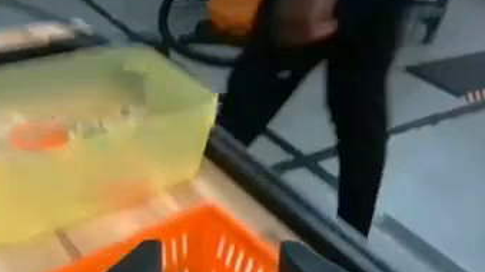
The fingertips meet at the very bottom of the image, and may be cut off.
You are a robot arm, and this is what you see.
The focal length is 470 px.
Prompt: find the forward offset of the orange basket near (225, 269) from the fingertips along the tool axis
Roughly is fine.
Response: 13 centimeters.

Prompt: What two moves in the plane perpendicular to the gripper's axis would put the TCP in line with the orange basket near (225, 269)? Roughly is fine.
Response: Right: 1 centimeter, down: 8 centimeters.

